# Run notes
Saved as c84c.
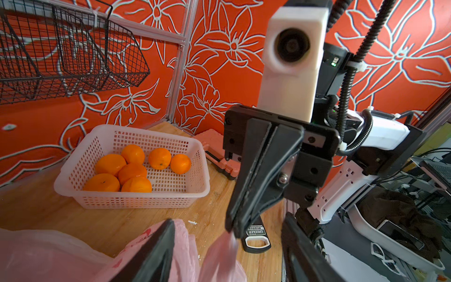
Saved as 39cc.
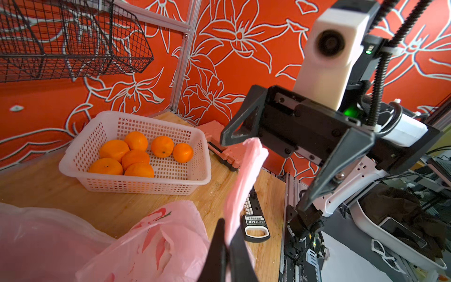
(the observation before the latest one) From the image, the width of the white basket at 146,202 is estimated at 10.0 in.
